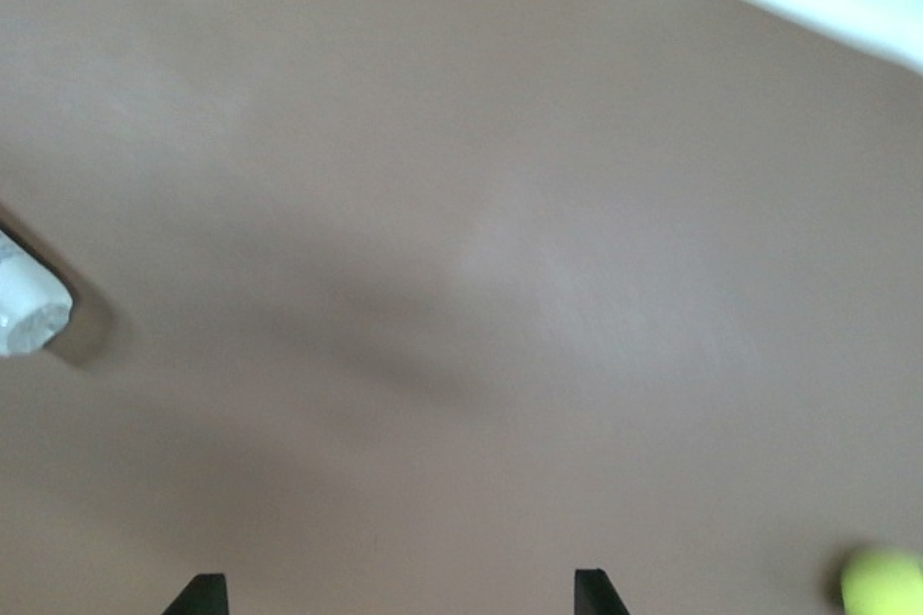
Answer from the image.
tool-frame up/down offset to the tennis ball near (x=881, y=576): 5.1 inches down.
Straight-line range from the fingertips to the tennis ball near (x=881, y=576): 17.7 inches.
